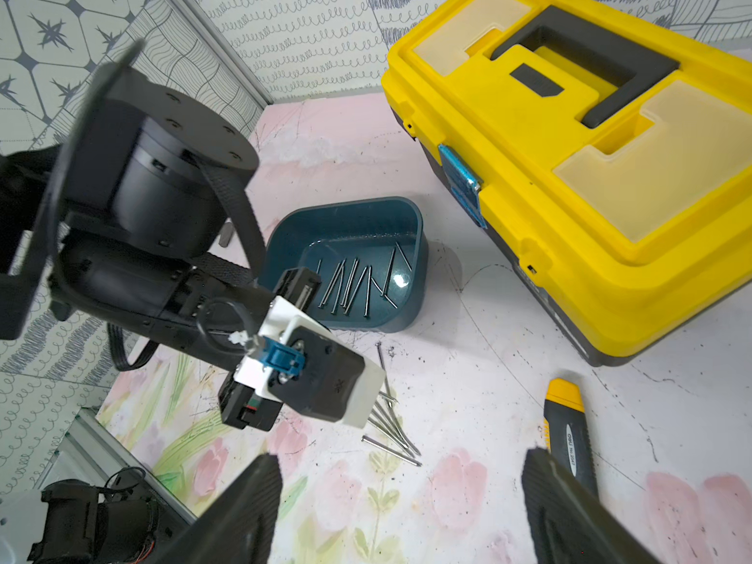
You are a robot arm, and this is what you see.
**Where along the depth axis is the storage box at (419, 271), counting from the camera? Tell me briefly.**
I'd say 38.3 centimetres.

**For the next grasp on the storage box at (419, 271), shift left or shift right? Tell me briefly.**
Right, that's it.

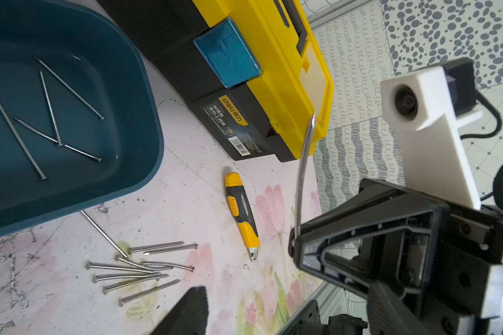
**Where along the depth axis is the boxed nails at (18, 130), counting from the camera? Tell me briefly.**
I'd say 22.7 centimetres.

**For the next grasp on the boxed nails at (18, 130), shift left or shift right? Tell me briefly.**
Left, that's it.

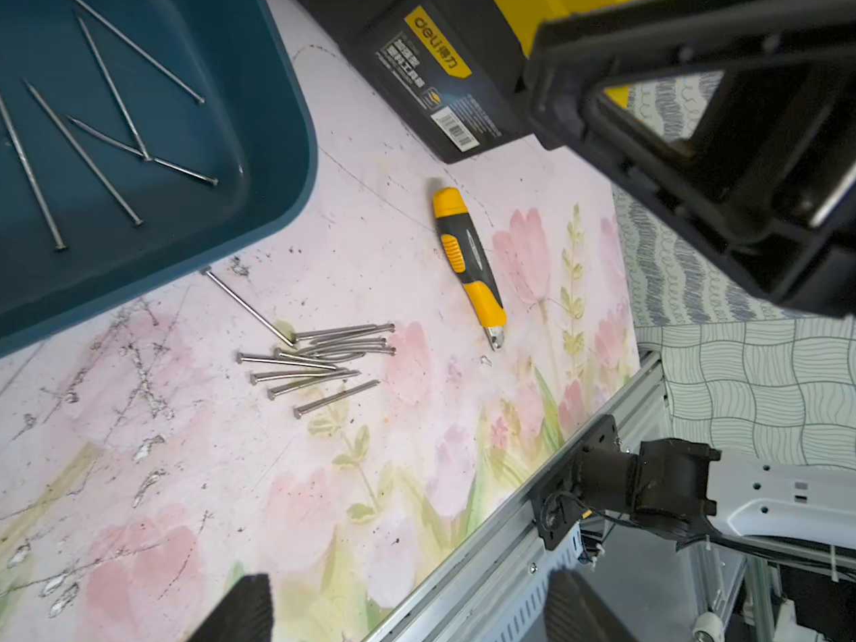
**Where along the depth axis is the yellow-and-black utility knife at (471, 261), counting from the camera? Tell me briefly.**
I'd say 40.7 centimetres.

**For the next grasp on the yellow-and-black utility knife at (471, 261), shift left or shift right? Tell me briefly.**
Right, that's it.

